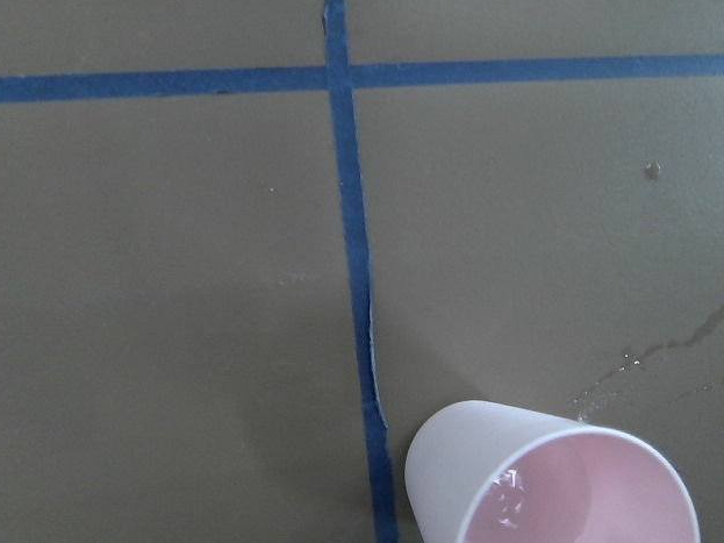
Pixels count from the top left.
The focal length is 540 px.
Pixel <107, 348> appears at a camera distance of 20.4 cm.
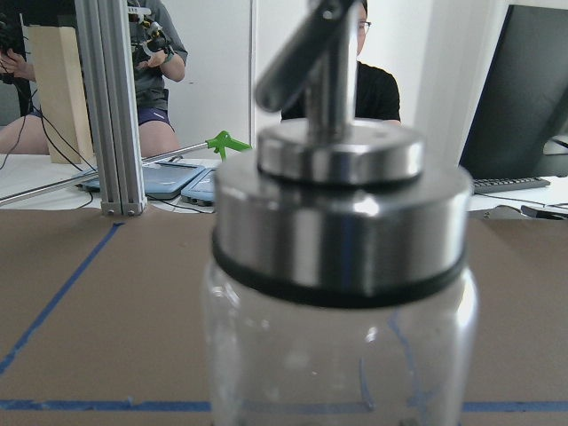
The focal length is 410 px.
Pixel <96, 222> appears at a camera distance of 65.0 cm.
